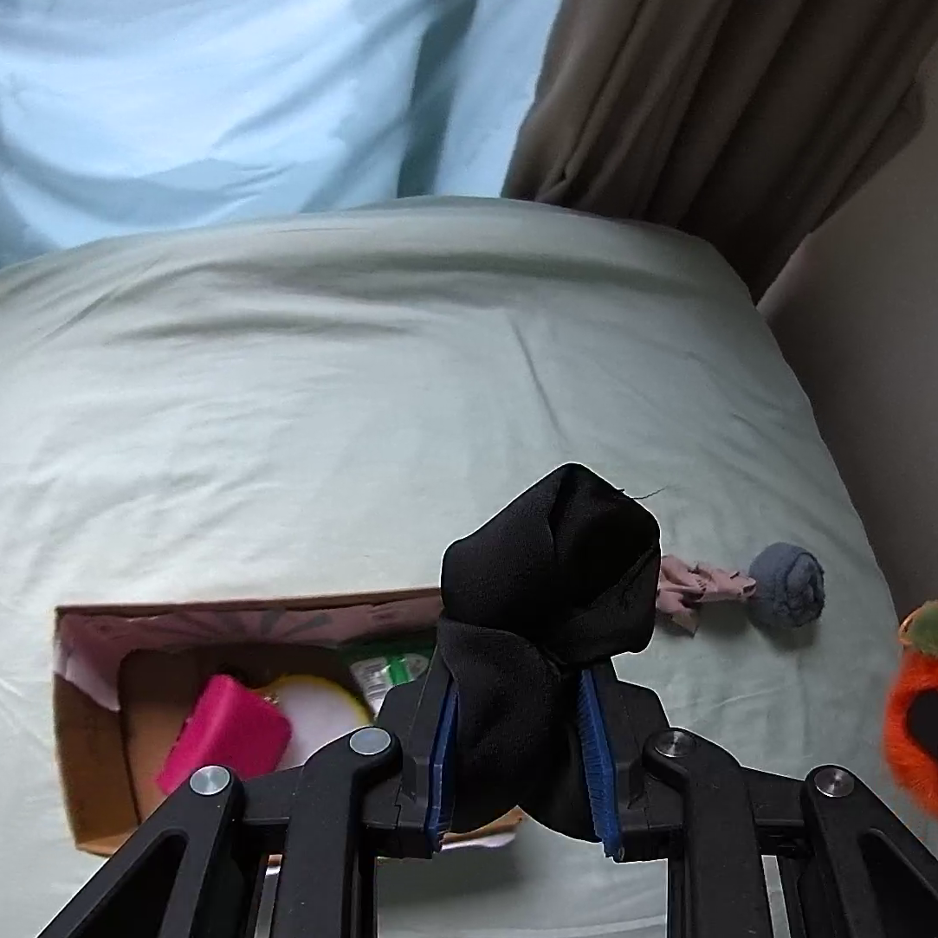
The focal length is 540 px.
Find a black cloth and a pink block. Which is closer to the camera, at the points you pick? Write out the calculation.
Black cloth: pixel (553, 589), depth: about 10.5 cm
Pink block: pixel (236, 729), depth: about 31.9 cm
Comparison: 10.5 < 31.9
Answer: black cloth
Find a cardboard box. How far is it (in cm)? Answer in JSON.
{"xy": [134, 671], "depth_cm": 36.2}
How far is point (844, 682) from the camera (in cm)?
55.3
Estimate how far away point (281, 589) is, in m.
0.447
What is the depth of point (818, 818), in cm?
6.2
